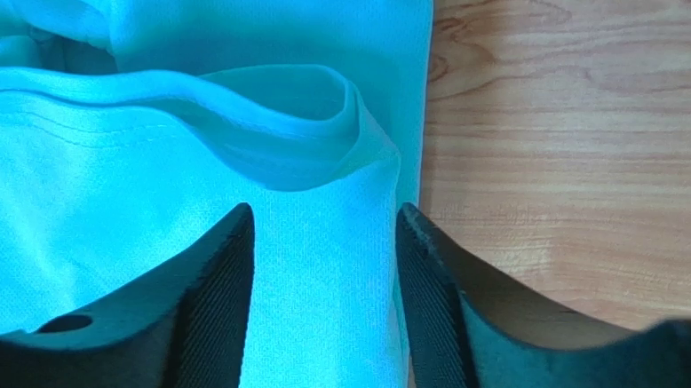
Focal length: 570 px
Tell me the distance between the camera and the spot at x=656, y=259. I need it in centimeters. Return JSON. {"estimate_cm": 19.0}
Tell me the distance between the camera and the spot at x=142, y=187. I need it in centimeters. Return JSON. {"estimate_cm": 19.2}
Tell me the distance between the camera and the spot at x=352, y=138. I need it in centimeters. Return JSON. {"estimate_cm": 15.7}
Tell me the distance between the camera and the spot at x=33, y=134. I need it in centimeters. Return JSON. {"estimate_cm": 18.8}
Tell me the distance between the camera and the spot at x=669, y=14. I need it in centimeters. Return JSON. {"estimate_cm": 15.6}
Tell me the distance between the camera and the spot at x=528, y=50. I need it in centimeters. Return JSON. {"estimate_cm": 16.8}
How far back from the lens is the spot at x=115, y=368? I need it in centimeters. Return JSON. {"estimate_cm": 5.4}
